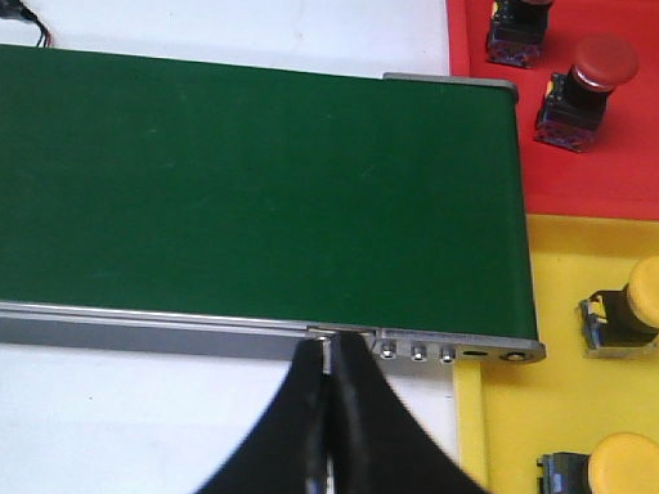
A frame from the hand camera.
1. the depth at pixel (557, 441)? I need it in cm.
34.9
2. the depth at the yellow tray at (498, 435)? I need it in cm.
34.9
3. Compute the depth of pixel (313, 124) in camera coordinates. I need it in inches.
13.6
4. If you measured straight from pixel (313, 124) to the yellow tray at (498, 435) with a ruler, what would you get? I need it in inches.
7.7
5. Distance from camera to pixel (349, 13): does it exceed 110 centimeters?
no
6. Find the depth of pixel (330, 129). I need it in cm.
34.6
